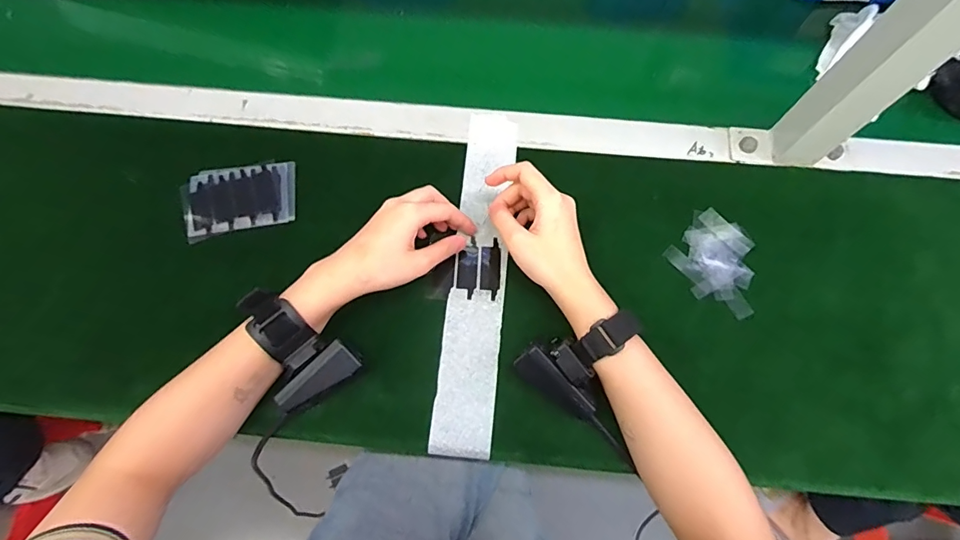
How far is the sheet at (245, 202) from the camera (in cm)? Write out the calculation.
Endpoints: (182, 208), (295, 190)
True size: about 11.1 cm
Size in the image = sqrt((295 - 182)^2 + (208 - 190)^2) = 114 px
Focal length: about 450 px
Distance from the camera = focal length * true size / size in the image = 450 * 11.1 / 114 = 43.8 cm
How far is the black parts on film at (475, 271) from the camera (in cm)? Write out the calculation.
Endpoints: (493, 239), (493, 300)
True size: about 5.6 cm
Size in the image = 300 - 239 = 61 px
Distance from the camera = focal length * true size / size in the image = 450 * 5.6 / 61 = 41.3 cm
